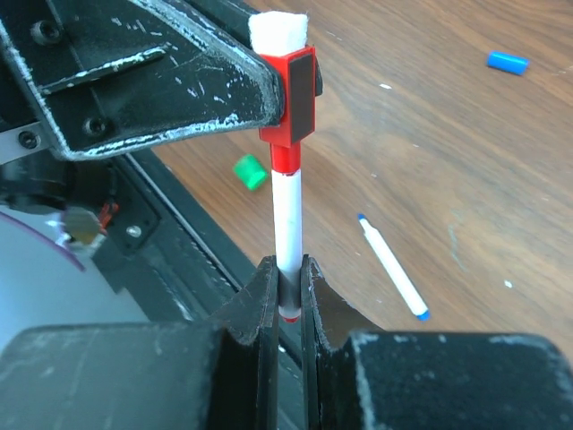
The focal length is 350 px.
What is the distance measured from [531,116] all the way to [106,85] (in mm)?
328

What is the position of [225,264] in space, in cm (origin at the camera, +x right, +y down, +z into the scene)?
(-7.8, 5.0, 40.0)

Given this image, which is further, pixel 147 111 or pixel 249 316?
pixel 147 111

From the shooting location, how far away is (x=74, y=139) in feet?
0.371

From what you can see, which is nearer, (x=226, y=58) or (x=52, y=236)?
(x=226, y=58)

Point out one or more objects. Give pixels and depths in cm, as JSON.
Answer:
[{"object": "blue cap", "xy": [508, 62], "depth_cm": 29.9}]

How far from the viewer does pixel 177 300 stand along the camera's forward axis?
1.352 feet

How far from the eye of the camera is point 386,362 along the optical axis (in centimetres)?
3.2

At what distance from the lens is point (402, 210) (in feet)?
1.093

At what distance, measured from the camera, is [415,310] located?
31.8cm

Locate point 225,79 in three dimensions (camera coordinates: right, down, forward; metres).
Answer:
(-0.017, -0.034, 0.085)

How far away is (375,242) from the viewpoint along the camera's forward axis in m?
0.337

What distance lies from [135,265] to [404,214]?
0.324 m

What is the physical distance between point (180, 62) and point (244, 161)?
0.289 metres

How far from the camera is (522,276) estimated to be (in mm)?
296

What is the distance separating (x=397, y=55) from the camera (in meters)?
0.342

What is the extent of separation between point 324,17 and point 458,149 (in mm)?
198

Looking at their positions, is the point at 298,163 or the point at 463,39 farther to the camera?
the point at 463,39
